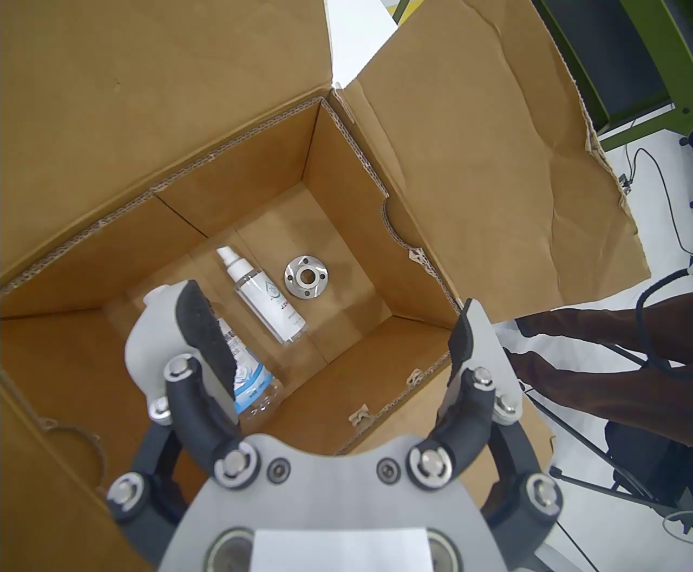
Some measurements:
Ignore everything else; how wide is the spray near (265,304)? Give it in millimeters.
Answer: 38 mm
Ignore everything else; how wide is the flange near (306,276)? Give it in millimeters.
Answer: 56 mm
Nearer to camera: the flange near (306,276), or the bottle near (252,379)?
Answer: The bottle
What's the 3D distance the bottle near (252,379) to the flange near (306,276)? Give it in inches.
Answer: 5.4 in
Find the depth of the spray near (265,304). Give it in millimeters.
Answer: 298 mm
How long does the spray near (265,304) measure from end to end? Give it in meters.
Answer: 0.136 m
